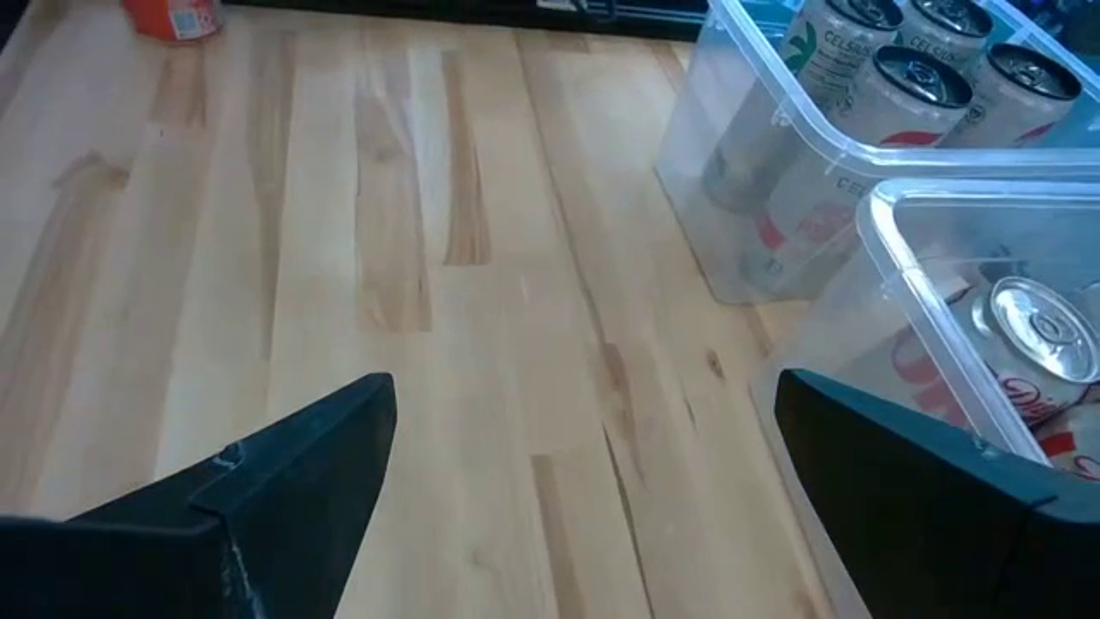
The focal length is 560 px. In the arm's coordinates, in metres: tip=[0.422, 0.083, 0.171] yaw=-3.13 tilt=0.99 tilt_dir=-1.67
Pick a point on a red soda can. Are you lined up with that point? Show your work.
Red soda can: at (1068, 435)
Going straight down, the gripper lands at: (500, 578)
Offset right in the picture: about 0.226 m
Offset up in the picture: about 0.043 m
Picture right, in the arm's axes = (cos(yaw), sin(yaw)) = (cos(-3.13), sin(-3.13)) = (-1.000, -0.012)
Picture up, in the arm's axes = (-sin(yaw), cos(yaw)) = (0.012, -1.000)
Move = offset right * picture right + offset up * picture up = 0.226 * (-1.000, -0.012) + 0.043 * (0.012, -1.000) = (-0.225, -0.046) m
New position = tip + move = (0.422, 0.083) + (-0.225, -0.046) = (0.197, 0.037) m
Distance to move = sqrt((-0.225)^2 + (-0.046)^2) = 0.230 m
Lined up (within 0.02 m)? 0.230 >= 0.02, so no
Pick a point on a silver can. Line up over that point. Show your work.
Silver can: at (1025, 86)
Going straight down, the gripper lands at: (500, 578)
Offset right in the picture: about 0.265 m
Offset up in the picture: about 0.232 m
Picture right, in the arm's axes = (cos(yaw), sin(yaw)) = (cos(-3.13), sin(-3.13)) = (-1.000, -0.012)
Picture up, in the arm's axes = (-sin(yaw), cos(yaw)) = (0.012, -1.000)
Move = offset right * picture right + offset up * picture up = 0.265 * (-1.000, -0.012) + 0.232 * (0.012, -1.000) = (-0.262, -0.235) m
New position = tip + move = (0.422, 0.083) + (-0.262, -0.235) = (0.160, -0.152) m
Distance to move = sqrt((-0.262)^2 + (-0.235)^2) = 0.352 m
Already lined up (within 0.02 m)? 0.352 >= 0.02, so no
